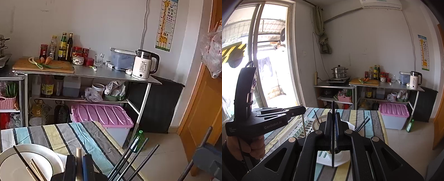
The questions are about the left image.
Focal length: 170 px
Between the white bowl at (23, 174) and the surface at (58, 35), what's the distance in centimetres?
Around 138 centimeters, point to point.
Find the depth of the white bowl at (23, 174). Report lengths in centimetres.
Depth: 29 centimeters.
Does the surface at (157, 151) lie farther from the camera than the surface at (188, 177)? (yes/no)
yes
depth from camera for the surface at (55, 49)
Report lengths in centimetres.
About 145 centimeters from the camera.
